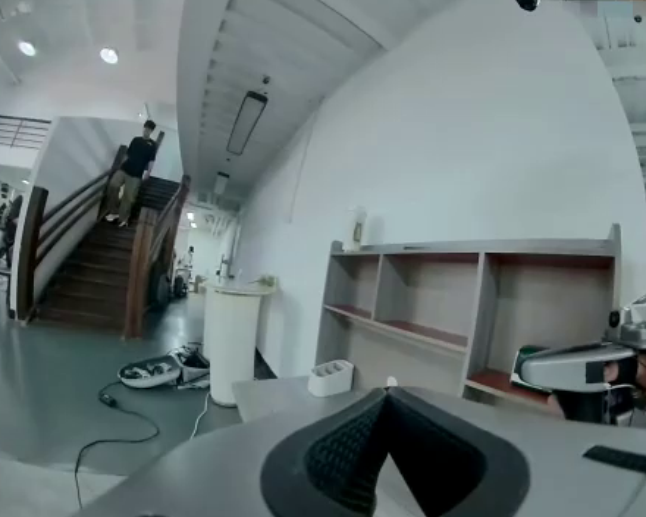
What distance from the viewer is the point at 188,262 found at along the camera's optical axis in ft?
13.46

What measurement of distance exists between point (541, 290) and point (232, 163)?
13.756 ft

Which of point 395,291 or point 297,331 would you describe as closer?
point 395,291

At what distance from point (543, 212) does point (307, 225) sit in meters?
1.34

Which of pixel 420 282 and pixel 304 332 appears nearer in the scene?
pixel 420 282

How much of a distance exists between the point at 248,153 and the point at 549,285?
3752 mm

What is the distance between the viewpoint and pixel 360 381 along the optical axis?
2.648 ft

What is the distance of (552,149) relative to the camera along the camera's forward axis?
0.35 metres

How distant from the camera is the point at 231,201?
4.43 metres

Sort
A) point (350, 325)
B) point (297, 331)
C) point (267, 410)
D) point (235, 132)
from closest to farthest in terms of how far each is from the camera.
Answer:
point (267, 410) < point (350, 325) < point (297, 331) < point (235, 132)

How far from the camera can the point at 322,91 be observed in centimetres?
195.8

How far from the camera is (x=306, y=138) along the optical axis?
2093 millimetres

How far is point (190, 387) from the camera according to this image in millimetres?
1355

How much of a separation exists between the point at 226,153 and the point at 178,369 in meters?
3.08

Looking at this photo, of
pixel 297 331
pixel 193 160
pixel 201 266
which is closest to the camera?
pixel 297 331

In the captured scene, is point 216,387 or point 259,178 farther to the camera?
point 259,178

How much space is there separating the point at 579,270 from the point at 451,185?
45.2 cm

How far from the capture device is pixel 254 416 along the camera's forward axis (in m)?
0.59

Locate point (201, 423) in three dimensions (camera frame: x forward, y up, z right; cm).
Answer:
(100.6, -86.9, -71.8)

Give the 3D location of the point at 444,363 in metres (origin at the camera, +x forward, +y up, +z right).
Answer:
(0.518, -0.300, 0.334)

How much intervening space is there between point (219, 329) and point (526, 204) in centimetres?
159.6

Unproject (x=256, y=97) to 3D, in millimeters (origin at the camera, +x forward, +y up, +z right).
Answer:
(1735, 1366, -624)

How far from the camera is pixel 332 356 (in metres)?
0.91
